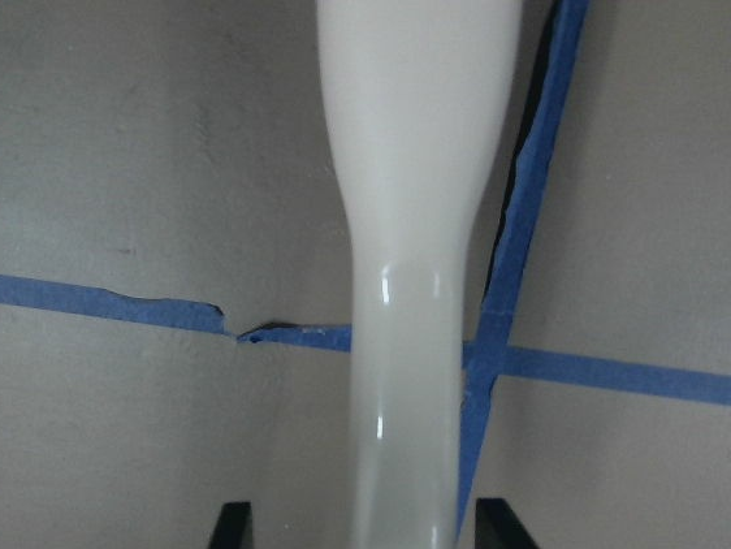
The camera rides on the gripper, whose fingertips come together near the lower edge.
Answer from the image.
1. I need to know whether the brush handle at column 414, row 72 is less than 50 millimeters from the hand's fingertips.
No
